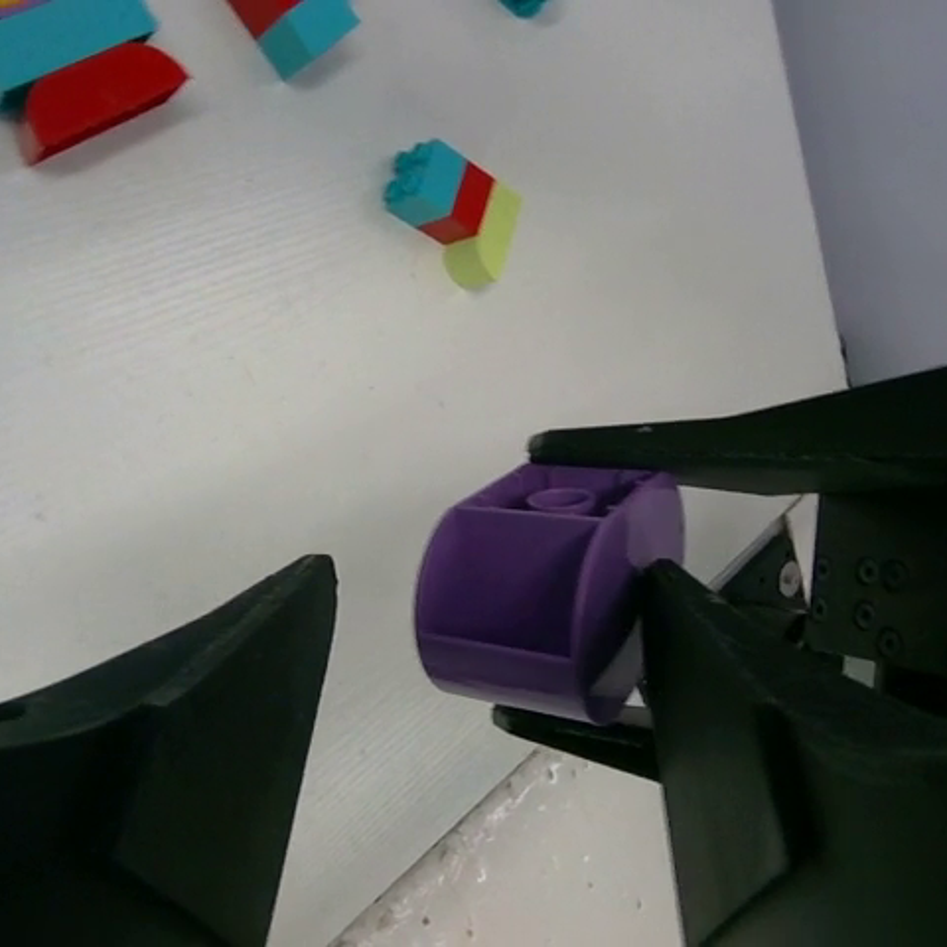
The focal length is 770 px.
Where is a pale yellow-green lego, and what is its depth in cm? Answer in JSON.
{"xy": [474, 261], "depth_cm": 38.7}
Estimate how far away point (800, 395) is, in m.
0.633
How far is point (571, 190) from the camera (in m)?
0.458
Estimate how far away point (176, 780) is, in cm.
8.3
